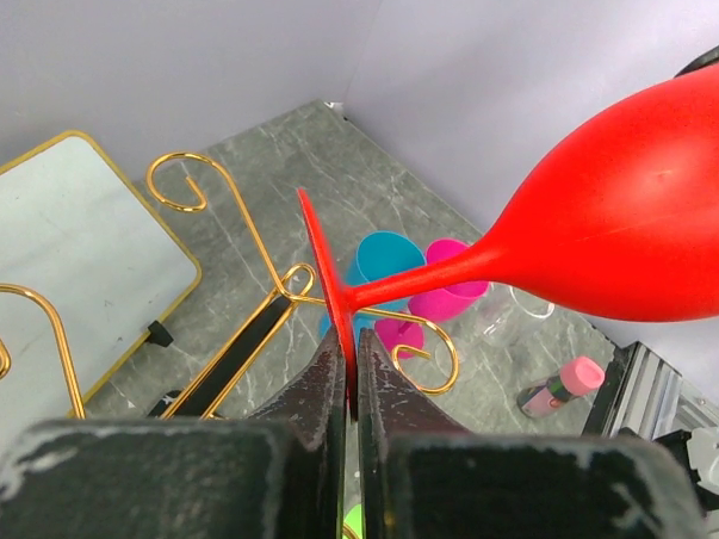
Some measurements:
How far is the spot at pixel (129, 82) from me, looking through this camera?
Answer: 527 millimeters
Out of the spot at pixel (437, 237) and the spot at pixel (152, 16), which one is the farther away?
Answer: the spot at pixel (437, 237)
Is the spot at pixel (380, 115) farther from the camera than the spot at pixel (59, 370), or is it the other way around?
Answer: the spot at pixel (380, 115)
How much greater is the camera distance to the spot at pixel (689, 409) than to the spot at pixel (119, 19)?
Answer: 312 millimeters
how far the spot at pixel (119, 19) from the spot at pixel (152, 16)
Answer: 36 millimeters
